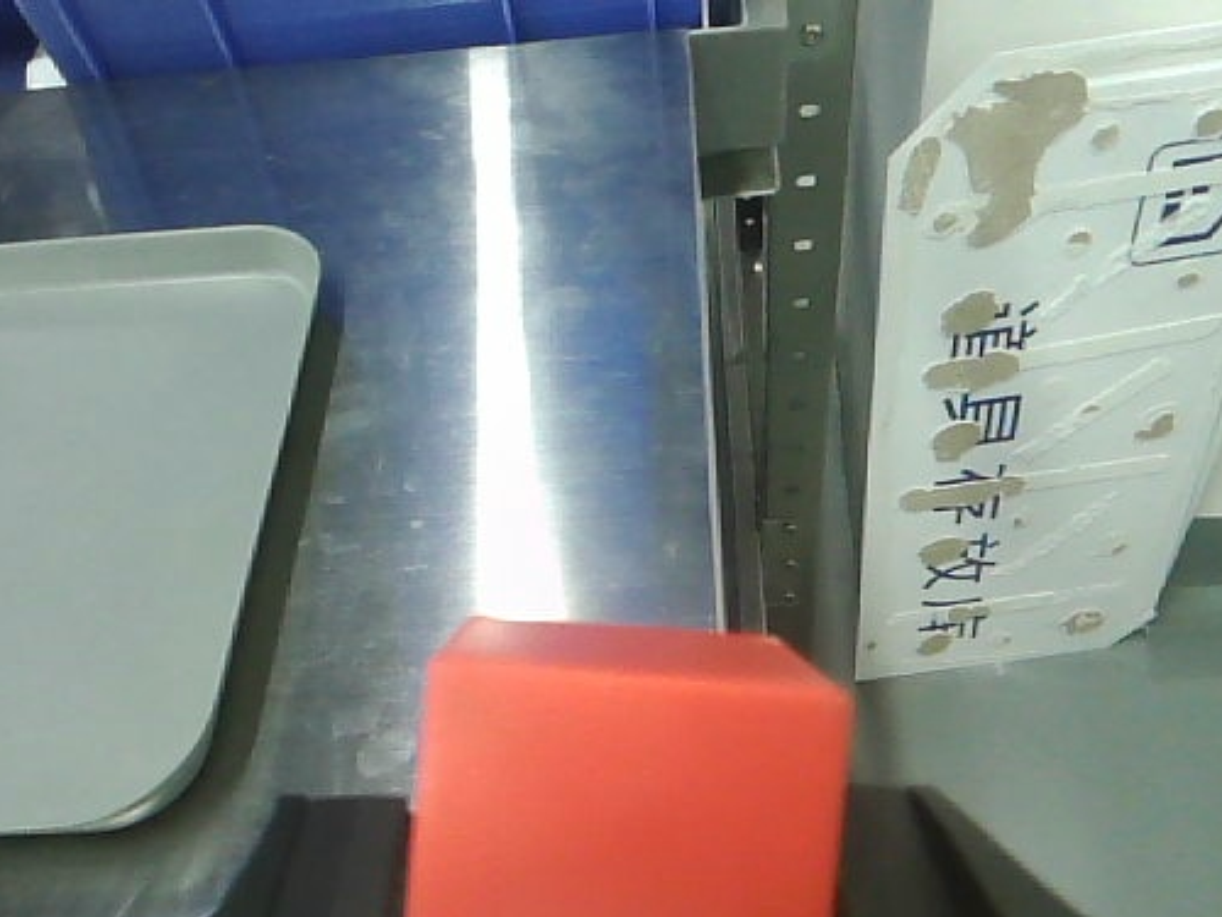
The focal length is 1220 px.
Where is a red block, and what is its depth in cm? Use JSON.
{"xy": [626, 844], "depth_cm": 9.4}
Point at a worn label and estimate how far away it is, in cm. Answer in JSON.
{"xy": [1069, 368], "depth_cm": 92.6}
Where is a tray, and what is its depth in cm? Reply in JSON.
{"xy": [42, 514], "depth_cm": 38.4}
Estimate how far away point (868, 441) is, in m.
0.97
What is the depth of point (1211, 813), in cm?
108.0
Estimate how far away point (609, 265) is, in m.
0.44
